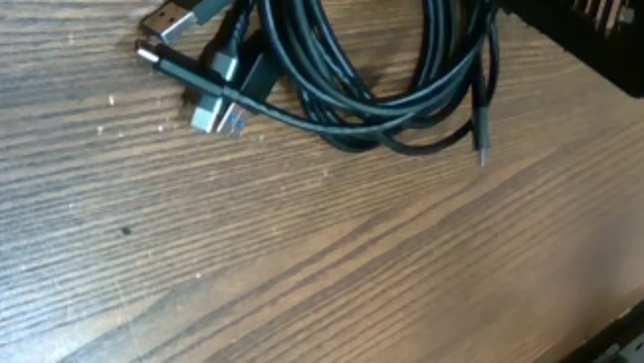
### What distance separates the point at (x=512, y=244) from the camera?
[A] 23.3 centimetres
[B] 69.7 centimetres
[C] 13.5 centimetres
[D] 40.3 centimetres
D

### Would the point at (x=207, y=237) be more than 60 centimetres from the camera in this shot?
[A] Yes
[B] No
B

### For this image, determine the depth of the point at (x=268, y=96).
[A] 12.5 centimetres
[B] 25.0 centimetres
B

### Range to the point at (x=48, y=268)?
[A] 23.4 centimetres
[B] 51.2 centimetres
A

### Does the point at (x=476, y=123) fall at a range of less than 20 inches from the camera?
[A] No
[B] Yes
B

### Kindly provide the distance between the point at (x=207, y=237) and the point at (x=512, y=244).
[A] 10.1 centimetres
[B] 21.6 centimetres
B

